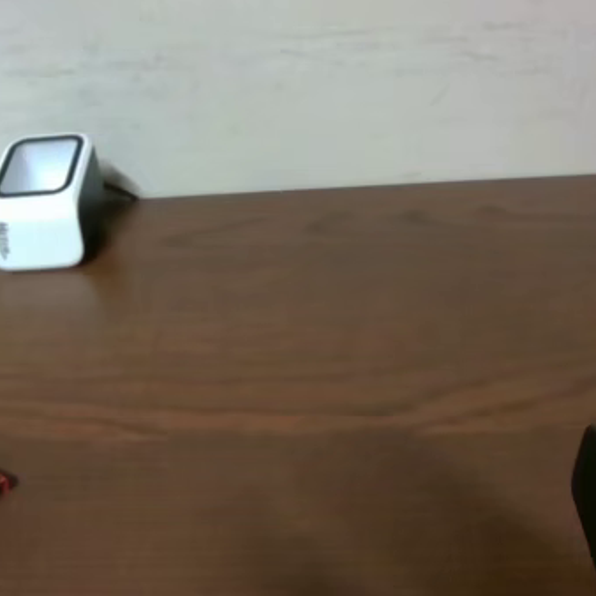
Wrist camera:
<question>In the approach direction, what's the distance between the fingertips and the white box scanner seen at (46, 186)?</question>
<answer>about 39.5 centimeters</answer>
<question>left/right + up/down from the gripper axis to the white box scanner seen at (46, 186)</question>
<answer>left by 19.5 centimeters and down by 5.6 centimeters</answer>
